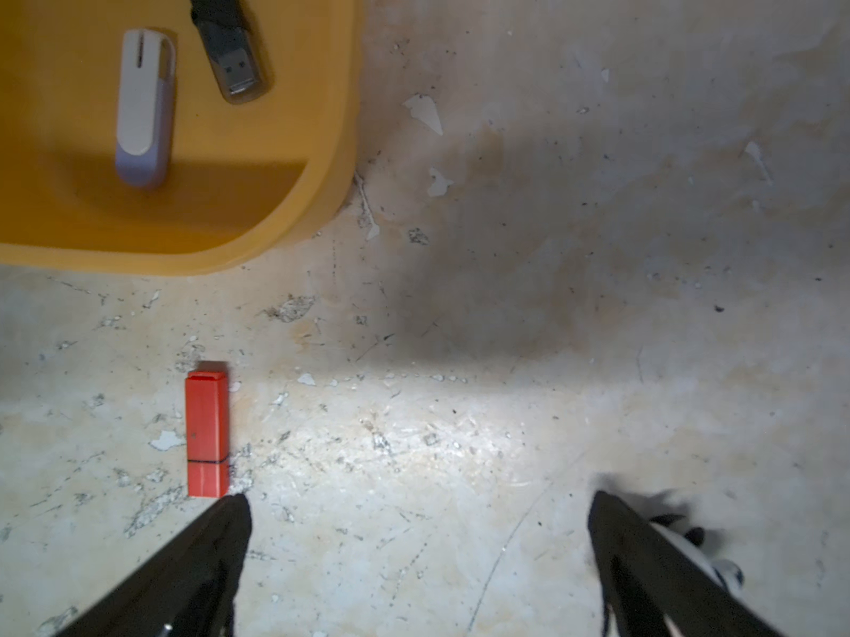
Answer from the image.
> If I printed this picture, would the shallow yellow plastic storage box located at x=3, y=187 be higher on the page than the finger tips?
yes
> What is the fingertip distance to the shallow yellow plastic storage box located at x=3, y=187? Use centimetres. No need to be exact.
18 centimetres
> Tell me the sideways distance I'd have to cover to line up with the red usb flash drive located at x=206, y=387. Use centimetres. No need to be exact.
9 centimetres left
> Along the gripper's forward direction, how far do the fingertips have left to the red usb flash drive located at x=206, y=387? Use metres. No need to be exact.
0.07 metres
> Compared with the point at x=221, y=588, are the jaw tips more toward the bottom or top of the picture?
top
